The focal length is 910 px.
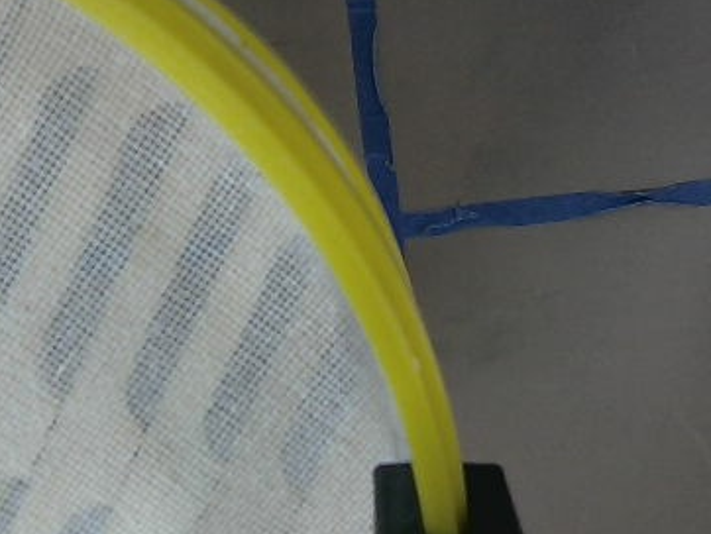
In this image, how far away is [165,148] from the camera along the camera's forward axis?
15.1cm

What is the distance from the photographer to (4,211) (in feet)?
0.51

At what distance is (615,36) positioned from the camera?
309 mm

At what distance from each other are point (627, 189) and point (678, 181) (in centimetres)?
1.8

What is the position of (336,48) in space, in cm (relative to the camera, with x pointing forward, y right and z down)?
(30.9, -0.6, -7.5)

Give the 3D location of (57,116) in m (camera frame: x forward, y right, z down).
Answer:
(0.150, -0.049, -0.025)

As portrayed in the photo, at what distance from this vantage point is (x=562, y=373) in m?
0.34

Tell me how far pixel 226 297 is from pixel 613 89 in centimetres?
20.2

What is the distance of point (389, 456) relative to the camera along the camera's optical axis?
0.525 feet

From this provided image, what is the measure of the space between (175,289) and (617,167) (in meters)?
0.21

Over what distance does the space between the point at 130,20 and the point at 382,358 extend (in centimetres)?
5.8

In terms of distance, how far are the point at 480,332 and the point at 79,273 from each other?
0.662 ft

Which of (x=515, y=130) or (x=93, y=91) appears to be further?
(x=515, y=130)

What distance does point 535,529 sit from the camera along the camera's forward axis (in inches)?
14.13

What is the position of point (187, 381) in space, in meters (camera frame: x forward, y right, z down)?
(0.164, -0.030, 0.020)

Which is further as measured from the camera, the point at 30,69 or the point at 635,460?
the point at 635,460

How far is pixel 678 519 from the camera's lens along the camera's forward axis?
1.179 feet

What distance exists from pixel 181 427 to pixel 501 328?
0.19m

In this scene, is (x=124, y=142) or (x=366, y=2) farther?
(x=366, y=2)

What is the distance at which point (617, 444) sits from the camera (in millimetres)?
350

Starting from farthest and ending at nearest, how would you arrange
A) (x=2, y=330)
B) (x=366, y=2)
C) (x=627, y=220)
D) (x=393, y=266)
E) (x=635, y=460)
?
(x=635, y=460) → (x=627, y=220) → (x=366, y=2) → (x=2, y=330) → (x=393, y=266)

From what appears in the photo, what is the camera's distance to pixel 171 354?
0.16 meters

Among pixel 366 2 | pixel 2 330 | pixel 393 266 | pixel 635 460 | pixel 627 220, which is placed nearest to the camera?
pixel 393 266
